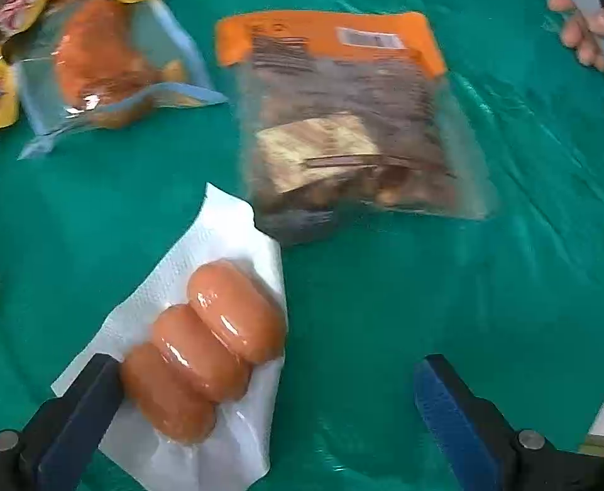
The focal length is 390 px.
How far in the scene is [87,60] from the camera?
13.5 centimetres

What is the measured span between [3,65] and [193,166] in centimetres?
11.6

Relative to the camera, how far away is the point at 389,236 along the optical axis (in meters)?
0.140

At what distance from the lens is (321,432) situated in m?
0.114

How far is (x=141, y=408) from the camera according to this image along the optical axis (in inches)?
4.02

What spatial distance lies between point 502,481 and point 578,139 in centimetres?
20.1

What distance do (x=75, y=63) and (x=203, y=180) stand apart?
0.275ft

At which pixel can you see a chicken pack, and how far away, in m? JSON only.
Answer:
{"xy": [102, 64], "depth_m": 0.136}

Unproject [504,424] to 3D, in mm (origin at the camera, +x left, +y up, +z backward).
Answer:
(-48, -41, -74)

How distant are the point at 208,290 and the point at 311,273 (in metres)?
0.038

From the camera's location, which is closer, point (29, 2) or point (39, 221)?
point (39, 221)

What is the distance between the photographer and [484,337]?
0.131 m

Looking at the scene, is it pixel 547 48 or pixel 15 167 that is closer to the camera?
pixel 15 167

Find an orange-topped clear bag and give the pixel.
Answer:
(344,115)

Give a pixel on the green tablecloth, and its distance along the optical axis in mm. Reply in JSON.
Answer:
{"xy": [389, 297], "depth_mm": 132}

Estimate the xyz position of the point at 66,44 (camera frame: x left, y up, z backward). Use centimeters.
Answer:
(10.8, 9.5, -13.9)

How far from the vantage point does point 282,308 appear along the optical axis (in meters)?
0.117

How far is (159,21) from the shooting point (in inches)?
6.28

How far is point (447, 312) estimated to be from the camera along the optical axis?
0.132 metres

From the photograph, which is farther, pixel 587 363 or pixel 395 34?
pixel 395 34
